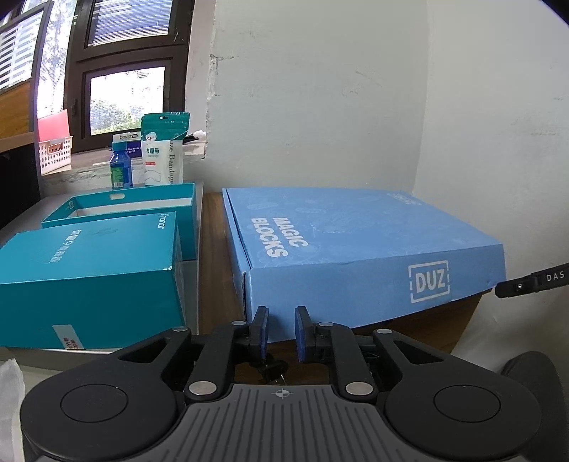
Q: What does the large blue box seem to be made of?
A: cardboard
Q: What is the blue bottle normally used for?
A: holding liquid
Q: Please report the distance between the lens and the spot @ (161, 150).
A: ~16.6 in.
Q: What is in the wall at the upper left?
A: a dark-framed window
